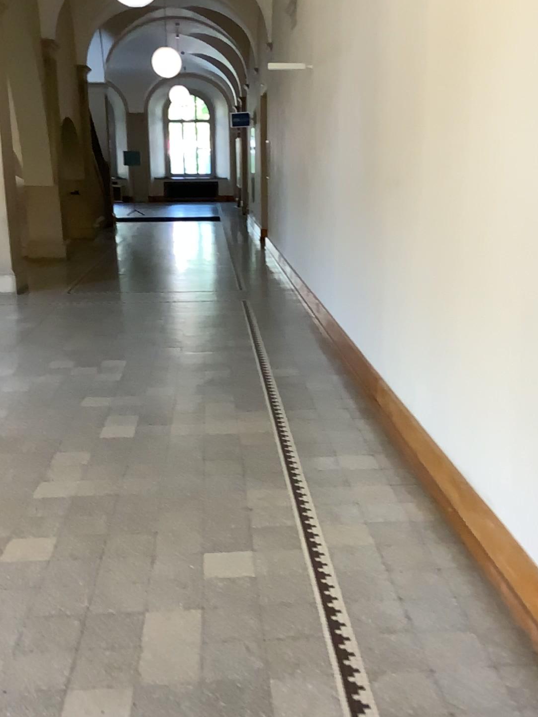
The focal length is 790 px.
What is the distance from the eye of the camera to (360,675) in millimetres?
2420

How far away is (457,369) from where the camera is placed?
341cm

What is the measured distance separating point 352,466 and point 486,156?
68.9 inches

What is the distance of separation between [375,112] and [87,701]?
3.77 meters

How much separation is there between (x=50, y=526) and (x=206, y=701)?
53.5 inches

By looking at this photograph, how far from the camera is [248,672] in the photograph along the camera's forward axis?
244 centimetres

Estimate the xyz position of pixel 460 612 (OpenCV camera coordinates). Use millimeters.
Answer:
(661, 874, 2748)

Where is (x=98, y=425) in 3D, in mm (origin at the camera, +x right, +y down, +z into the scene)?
(-996, 393, 4649)

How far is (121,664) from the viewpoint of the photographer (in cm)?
247

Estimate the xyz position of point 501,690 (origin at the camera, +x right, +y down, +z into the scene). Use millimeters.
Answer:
(686, 978, 2354)

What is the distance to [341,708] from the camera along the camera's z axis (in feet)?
7.47

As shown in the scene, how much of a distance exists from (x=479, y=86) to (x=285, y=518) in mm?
1946

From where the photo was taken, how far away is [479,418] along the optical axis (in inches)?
123

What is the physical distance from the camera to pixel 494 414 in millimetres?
2969

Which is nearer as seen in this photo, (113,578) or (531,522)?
(531,522)

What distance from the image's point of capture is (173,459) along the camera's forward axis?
4.16 m

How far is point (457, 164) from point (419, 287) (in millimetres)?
810

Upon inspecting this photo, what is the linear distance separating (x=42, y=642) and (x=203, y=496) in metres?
1.22

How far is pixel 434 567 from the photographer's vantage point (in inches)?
120
